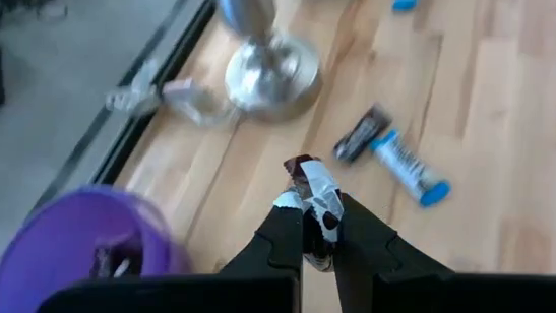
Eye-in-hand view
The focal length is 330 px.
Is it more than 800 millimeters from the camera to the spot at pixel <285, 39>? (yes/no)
No.
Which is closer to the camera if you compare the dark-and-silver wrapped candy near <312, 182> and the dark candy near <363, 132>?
The dark-and-silver wrapped candy.
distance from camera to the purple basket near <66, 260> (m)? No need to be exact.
~0.34 meters.
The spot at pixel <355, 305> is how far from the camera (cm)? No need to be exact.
~8 centimeters.
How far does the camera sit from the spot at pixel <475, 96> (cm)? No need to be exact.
~38 centimeters.
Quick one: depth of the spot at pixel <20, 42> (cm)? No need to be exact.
~217 centimeters.
